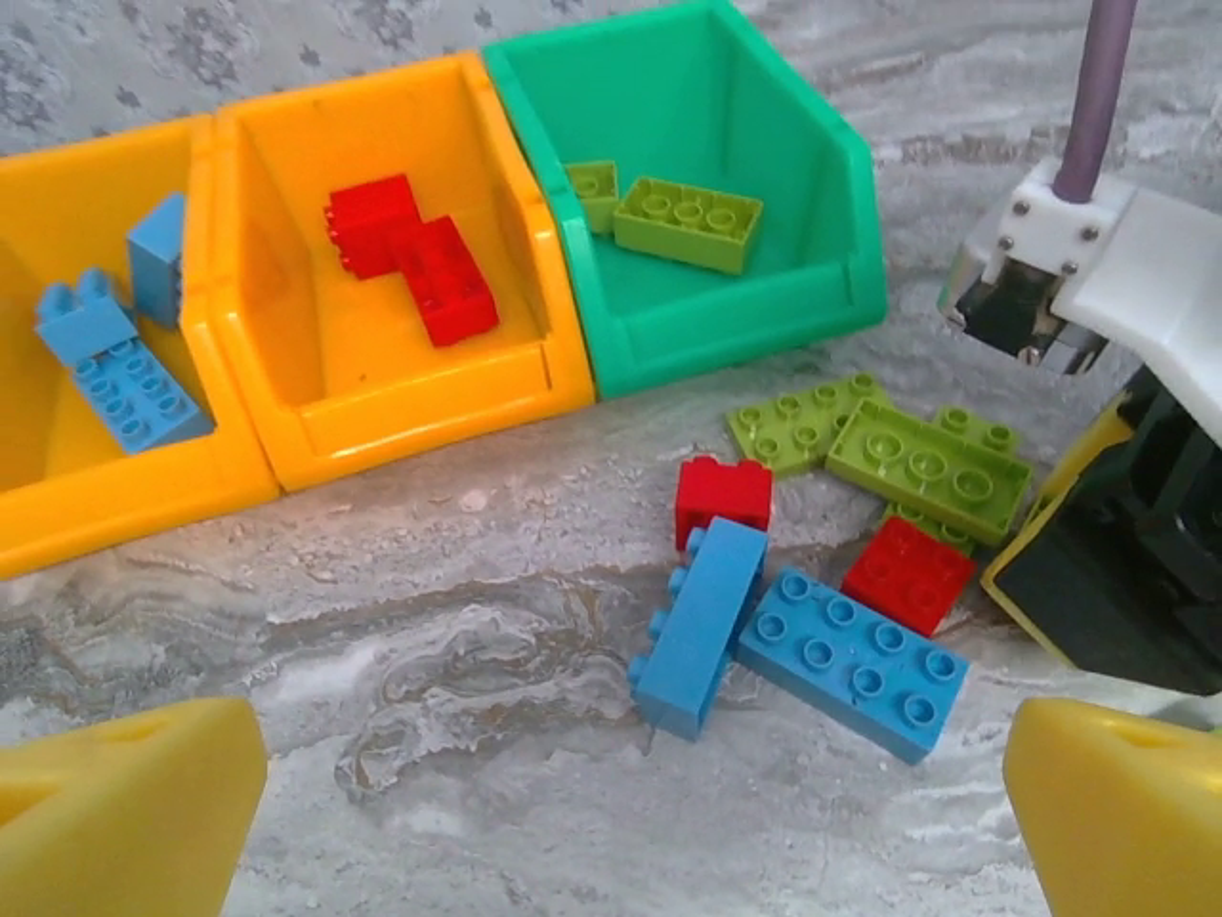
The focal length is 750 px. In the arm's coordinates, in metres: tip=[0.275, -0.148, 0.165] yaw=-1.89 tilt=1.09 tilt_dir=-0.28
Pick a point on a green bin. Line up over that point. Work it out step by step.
Green bin: at (726, 325)
Where the gripper would land: (664, 894)
Gap right in the image ≈ 0.029 m
Gap up in the image ≈ 0.186 m
Image right, in the arm's axes = (cos(yaw), sin(yaw)) = (cos(-1.89), sin(-1.89)) = (-0.314, -0.949)
Image up, in the arm's axes = (-sin(yaw), cos(yaw)) = (0.949, -0.314)
Move = gap right * image right + gap up * image up = 0.029 * (-0.314, -0.949) + 0.186 * (0.949, -0.314) = (0.167, -0.086) m
Goal = tip + move = (0.275, -0.148) + (0.167, -0.086) = (0.442, -0.234) m
Length of the move = sqrt(0.167^2 + (-0.086)^2) = 0.188 m
Lined up already (within 0.02 m)? 0.188 >= 0.02, so no
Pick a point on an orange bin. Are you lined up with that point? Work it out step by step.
Orange bin: at (411, 430)
Where the gripper would land: (664, 894)
Gap right in the image ≈ -0.088 m
Gap up in the image ≈ 0.145 m
Image right, in the arm's axes = (cos(yaw), sin(yaw)) = (cos(-1.89), sin(-1.89)) = (-0.314, -0.949)
Image up, in the arm's axes = (-sin(yaw), cos(yaw)) = (0.949, -0.314)
Move = gap right * image right + gap up * image up = -0.088 * (-0.314, -0.949) + 0.145 * (0.949, -0.314) = (0.165, 0.038) m
Goal = tip + move = (0.275, -0.148) + (0.165, 0.038) = (0.440, -0.110) m
Length of the move = sqrt(0.165^2 + 0.038^2) = 0.169 m
Lined up (within 0.02 m)? 0.169 >= 0.02, so no
